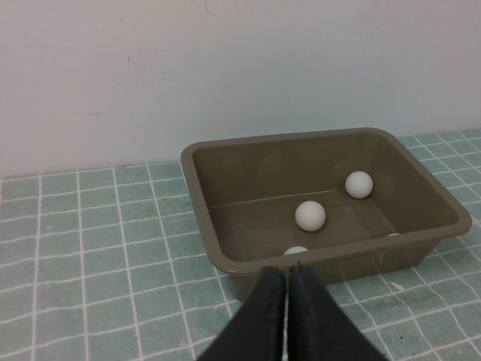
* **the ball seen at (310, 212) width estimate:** 4 centimeters
